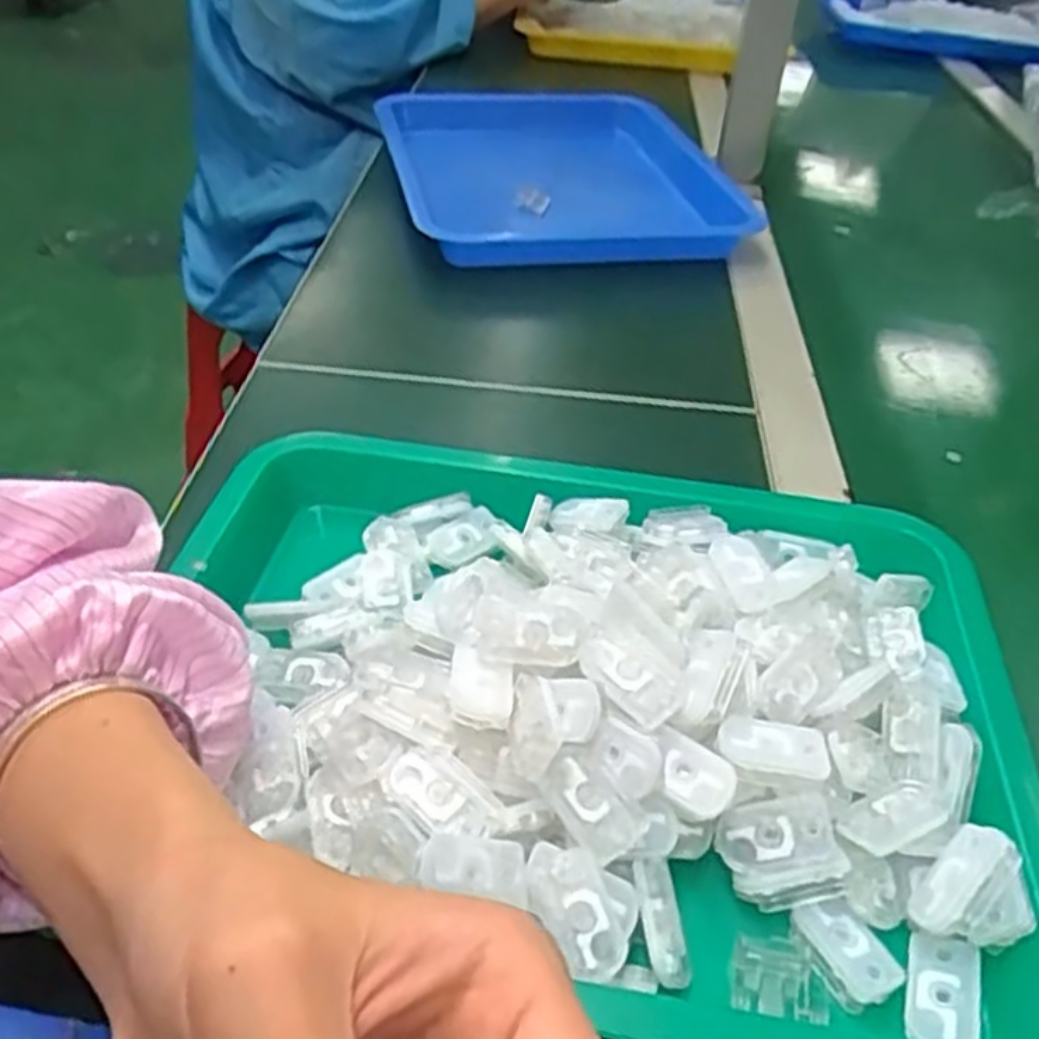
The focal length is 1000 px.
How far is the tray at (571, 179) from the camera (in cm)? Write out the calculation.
Endpoints: (406, 208), (762, 211)
Actual size ≈ 31.3 cm
Size in the image = √((762 − 406)² + (211 − 208)²) = 356 px
Distance from the camera = focal length × actual size ÷ size in the image = 1000 × 31.3 ÷ 356 = 87.9 cm
